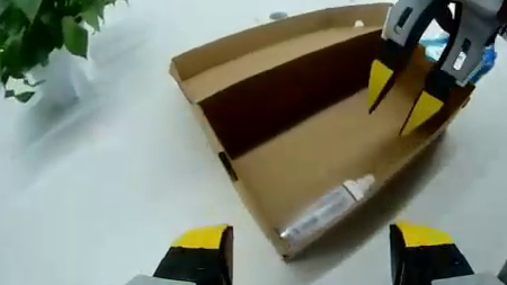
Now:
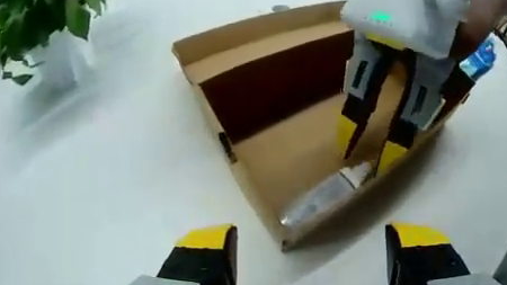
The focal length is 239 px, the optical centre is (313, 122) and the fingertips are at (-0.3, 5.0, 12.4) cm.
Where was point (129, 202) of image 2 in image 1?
[131, 216]
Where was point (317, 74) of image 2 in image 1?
[318, 84]
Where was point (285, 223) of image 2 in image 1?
[286, 236]
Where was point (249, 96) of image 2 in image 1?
[249, 111]
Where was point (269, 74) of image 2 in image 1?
[269, 89]
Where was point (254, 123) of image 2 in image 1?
[255, 136]
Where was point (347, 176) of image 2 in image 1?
[349, 188]
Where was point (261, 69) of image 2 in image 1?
[261, 82]
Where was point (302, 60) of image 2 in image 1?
[302, 72]
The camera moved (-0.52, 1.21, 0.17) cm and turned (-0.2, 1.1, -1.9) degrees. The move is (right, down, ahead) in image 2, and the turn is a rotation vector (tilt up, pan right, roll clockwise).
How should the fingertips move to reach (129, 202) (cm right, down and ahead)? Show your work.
Match in image 1: (131, 216)
Lens distortion: too large to triangulate
Depth by eye ≈ 19.8 cm
Right of the camera ≈ -20.9 cm
Down from the camera ≈ 9.1 cm
From the fingertips = (right, down, depth) - fingertips = (-20.9, 9.1, 19.8) - (-0.3, 5.0, 12.4) = (-20.6, 4.1, 7.4) cm
Between the fingers? no
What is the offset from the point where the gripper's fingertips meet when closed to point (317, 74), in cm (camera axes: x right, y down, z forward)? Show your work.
Match in image 1: (318, 84)
Lens distortion: small
Without the rotation = (318, 84) rotated by (0.2, -1.1, 1.9) degrees = (315, 83)
Parallax in y = 83 - 74 = 9 px, too small to triangulate
Depth by eye ≈ 29.7 cm
Right of the camera = (x - centre x) × depth / focal length = (317 - 313) × 29.7 / 239 = 0.5 cm
Down from the camera = (y - centre y) × depth / focal length = (74 - 122) × 29.7 / 239 = -6.0 cm
From the fingertips = (right, down, depth) - fingertips = (0.5, -6.0, 29.7) - (-0.3, 5.0, 12.4) = (0.8, -11.0, 17.3) cm
Between the fingers? no
